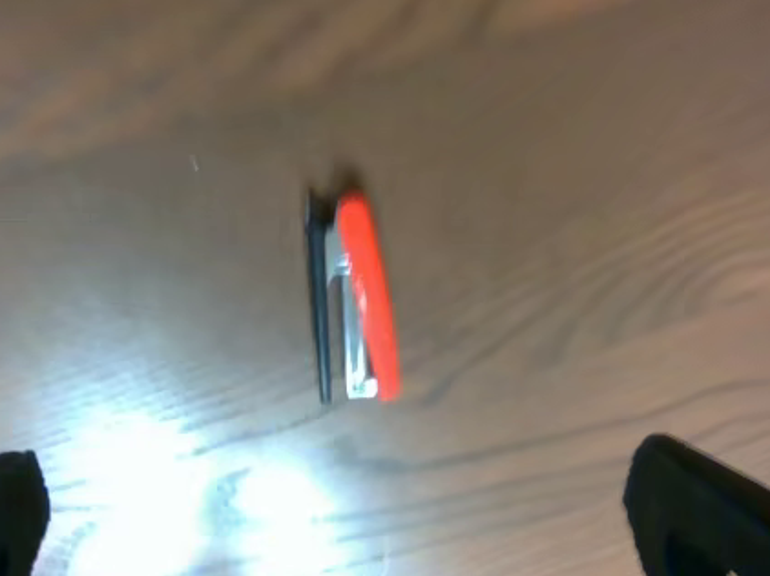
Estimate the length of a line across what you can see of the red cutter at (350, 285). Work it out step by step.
Physical size ≈ 10.7 cm
Opposite edges: (342, 196), (361, 398)
Size in pixels = √((361 - 342)² + (398 - 196)²) = 203 px
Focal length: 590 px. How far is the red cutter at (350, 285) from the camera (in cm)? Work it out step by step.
Depth = focal length × physical size / size in pixels = 590 × 10.7 / 203 = 31.1 cm
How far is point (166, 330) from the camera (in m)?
0.29
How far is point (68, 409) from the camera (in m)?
0.29
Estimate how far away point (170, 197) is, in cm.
28.1
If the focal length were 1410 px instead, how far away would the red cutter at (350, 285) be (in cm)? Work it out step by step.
Depth = focal length × physical size / size in pixels = 1410 × 10.7 / 203 = 74.3 cm
